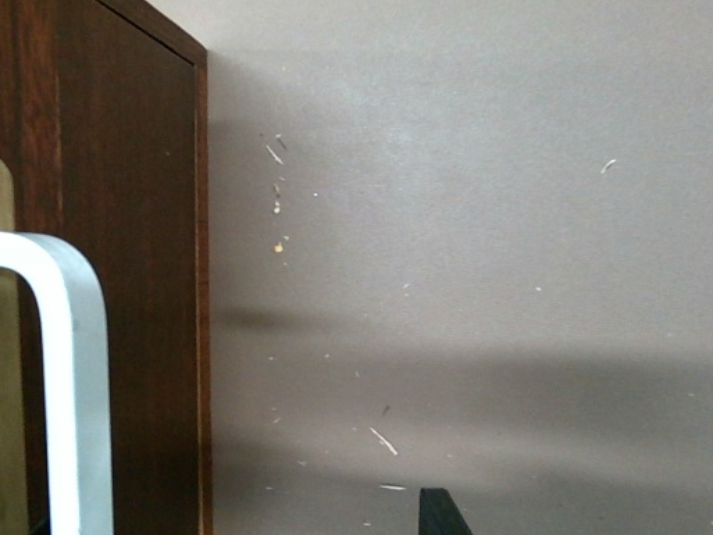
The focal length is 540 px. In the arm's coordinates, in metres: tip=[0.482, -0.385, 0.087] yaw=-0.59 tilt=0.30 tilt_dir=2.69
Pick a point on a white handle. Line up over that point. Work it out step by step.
White handle: pixel (61, 278)
Spot straight below the gripper: (334, 407)
Gap right in the image: about -0.016 m
Gap up in the image: about 0.075 m
Image right, in the arm's axes = (cos(yaw), sin(yaw)) = (cos(-0.59), sin(-0.59)) = (0.831, -0.556)
Image up, in the arm's axes = (-sin(yaw), cos(yaw)) = (0.556, 0.831)
Move = gap right * image right + gap up * image up = -0.016 * (0.831, -0.556) + 0.075 * (0.556, 0.831) = (0.028, 0.071) m
Goal = tip + move = (0.482, -0.385) + (0.028, 0.071) = (0.510, -0.314) m
Length of the move = sqrt(0.028^2 + 0.071^2) = 0.076 m
Already lined up (within 0.02 m)? 0.076 >= 0.02, so no
